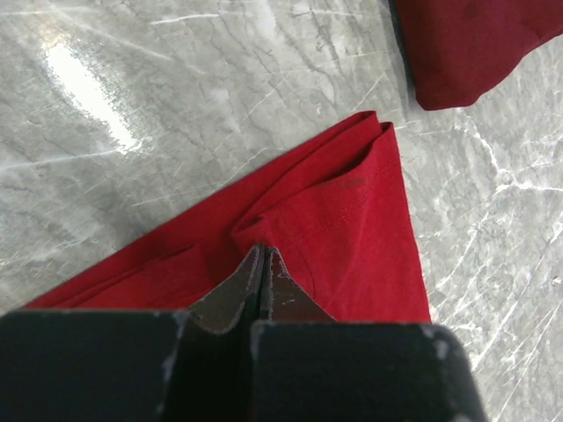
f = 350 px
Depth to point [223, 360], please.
About 4.9 centimeters.
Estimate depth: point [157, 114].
About 15.0 centimeters.
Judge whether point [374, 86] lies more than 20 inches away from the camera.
No.
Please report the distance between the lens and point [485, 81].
About 20.2 centimeters.
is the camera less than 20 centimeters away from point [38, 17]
Yes.
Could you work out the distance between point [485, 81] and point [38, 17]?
About 22.4 centimeters.
